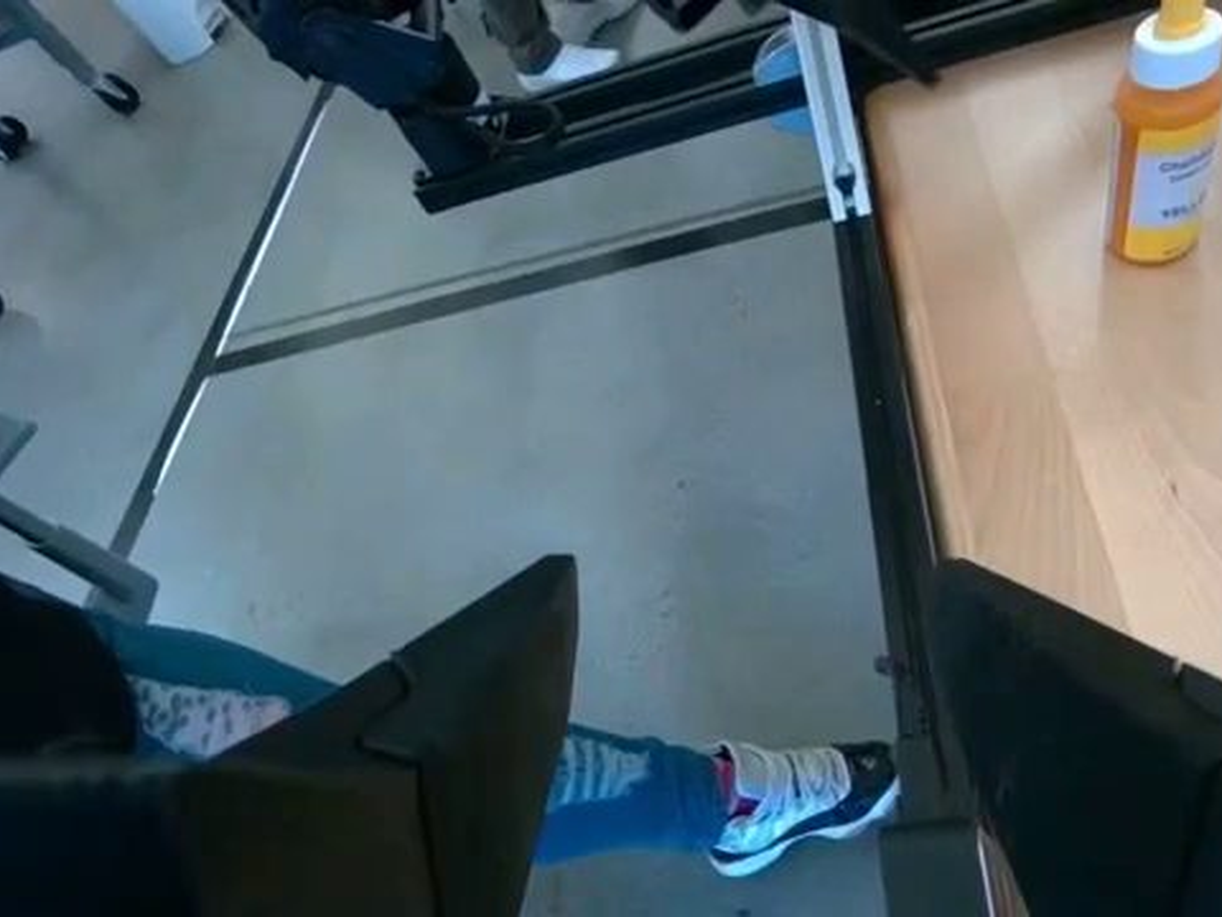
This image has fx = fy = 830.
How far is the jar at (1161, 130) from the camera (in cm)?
28.5
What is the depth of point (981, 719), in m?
0.092
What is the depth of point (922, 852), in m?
0.204
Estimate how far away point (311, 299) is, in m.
2.188
